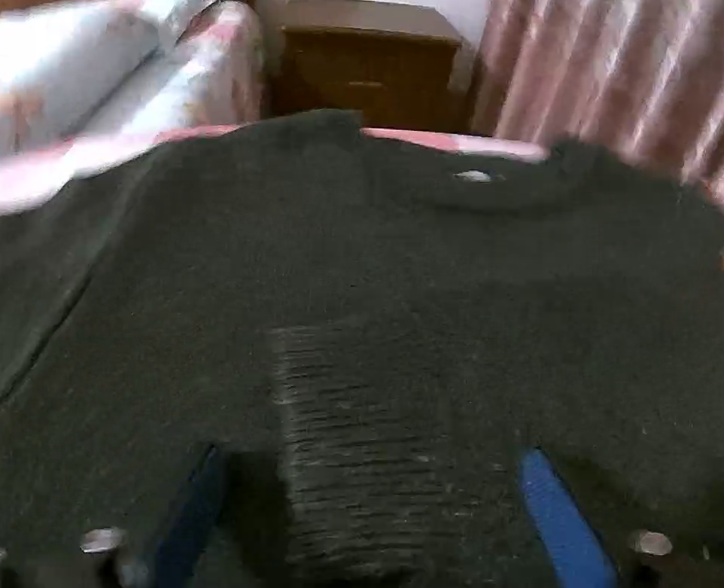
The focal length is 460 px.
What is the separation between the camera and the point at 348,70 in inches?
45.26

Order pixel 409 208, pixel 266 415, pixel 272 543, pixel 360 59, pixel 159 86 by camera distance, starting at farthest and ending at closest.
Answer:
pixel 360 59, pixel 159 86, pixel 409 208, pixel 266 415, pixel 272 543

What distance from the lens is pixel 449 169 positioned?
192 mm

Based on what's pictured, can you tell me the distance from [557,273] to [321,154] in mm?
108

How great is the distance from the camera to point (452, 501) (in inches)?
3.73

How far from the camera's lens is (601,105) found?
0.801 m

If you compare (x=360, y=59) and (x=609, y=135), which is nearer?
(x=609, y=135)

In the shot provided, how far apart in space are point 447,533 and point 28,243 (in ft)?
0.602

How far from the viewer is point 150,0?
0.856m

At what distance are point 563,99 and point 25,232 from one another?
1095mm

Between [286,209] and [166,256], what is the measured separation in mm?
47

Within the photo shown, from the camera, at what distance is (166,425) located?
11.4 centimetres

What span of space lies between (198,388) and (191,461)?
0.033 metres

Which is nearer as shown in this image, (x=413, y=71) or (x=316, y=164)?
(x=316, y=164)

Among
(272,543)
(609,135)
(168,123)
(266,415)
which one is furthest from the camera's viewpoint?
(609,135)

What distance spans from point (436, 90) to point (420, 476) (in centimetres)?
128.4

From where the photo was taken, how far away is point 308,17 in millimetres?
1106

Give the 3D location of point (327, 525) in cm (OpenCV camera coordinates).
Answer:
(-0.8, 5.1, 9.2)

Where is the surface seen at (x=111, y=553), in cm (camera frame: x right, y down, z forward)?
(-4.4, 4.4, 6.2)

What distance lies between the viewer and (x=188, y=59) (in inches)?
31.05

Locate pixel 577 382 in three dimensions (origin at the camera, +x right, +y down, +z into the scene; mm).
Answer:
(63, 26, 124)

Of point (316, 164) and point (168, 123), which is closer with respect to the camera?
point (316, 164)

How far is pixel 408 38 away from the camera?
3.581 ft
